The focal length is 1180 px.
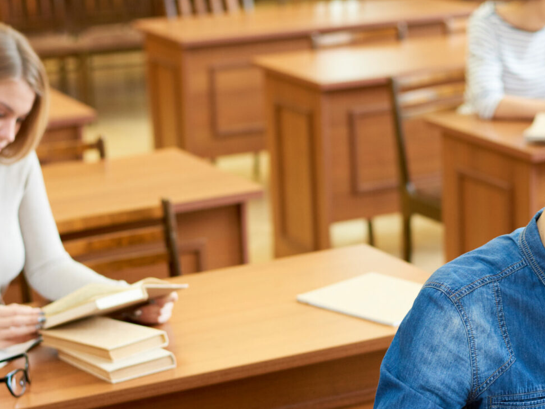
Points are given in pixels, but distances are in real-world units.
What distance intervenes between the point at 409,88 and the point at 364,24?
1754 mm

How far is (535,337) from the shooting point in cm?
159

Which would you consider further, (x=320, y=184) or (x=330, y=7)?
(x=330, y=7)

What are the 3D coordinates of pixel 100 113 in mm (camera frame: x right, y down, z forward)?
(-1140, -603, 7990)

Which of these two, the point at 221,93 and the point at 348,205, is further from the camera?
the point at 221,93

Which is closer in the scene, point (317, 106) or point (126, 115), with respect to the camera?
point (317, 106)

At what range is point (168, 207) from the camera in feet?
9.68

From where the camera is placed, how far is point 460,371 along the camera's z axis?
154 cm

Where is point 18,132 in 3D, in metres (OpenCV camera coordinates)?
(-0.54, -0.15, 2.58)

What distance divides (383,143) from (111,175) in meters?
1.53

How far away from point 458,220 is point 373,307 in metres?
1.62

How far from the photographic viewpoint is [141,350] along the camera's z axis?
2230 millimetres

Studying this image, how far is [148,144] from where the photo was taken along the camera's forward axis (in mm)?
7104

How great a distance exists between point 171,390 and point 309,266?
0.65 m

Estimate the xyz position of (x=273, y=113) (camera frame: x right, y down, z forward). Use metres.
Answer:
(0.00, -0.38, 5.05)

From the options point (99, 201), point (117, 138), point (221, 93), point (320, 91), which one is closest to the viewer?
point (99, 201)

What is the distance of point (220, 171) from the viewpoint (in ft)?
12.1

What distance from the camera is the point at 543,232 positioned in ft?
5.29

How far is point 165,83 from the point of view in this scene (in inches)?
237

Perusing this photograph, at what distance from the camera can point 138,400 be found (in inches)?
88.9

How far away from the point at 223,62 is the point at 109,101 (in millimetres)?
2723

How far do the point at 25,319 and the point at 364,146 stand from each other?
2739 millimetres

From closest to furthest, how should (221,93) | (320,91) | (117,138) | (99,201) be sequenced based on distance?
1. (99,201)
2. (320,91)
3. (221,93)
4. (117,138)
